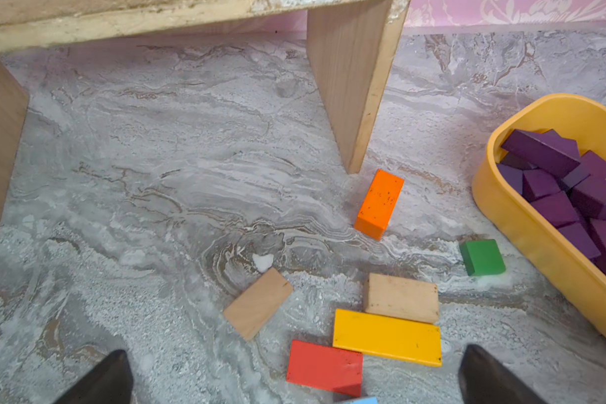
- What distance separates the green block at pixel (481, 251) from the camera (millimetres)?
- 322 mm
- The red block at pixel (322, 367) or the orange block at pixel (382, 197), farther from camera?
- the orange block
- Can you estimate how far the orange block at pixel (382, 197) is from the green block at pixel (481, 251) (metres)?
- 0.10 m
